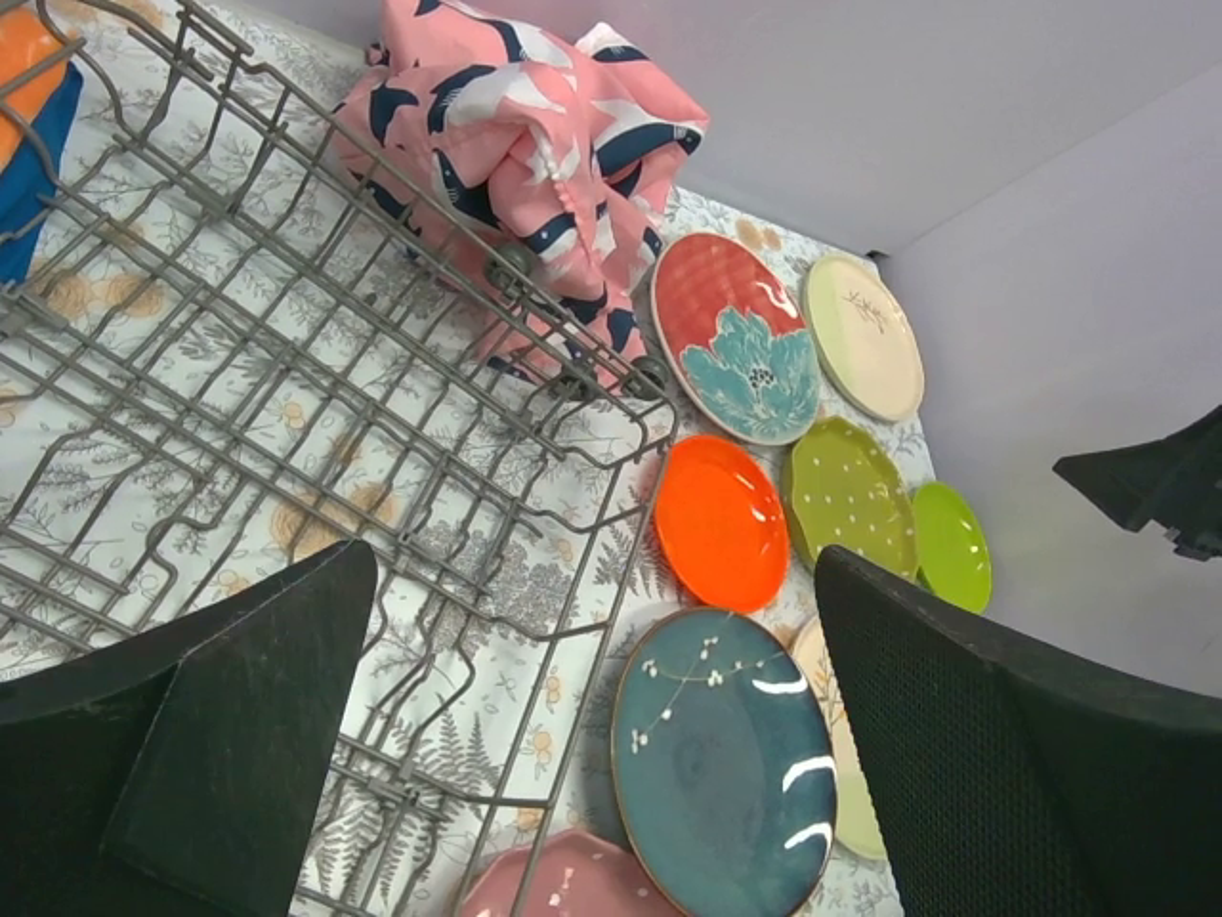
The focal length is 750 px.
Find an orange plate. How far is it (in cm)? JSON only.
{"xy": [718, 516], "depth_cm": 62.9}
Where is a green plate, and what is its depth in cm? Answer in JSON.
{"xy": [842, 488], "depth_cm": 74.6}
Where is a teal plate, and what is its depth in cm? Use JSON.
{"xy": [722, 768], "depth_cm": 53.8}
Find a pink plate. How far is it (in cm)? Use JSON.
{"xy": [587, 877], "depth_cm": 45.5}
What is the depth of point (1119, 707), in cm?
6.8
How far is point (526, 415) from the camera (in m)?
0.539
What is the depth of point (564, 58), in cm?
54.8
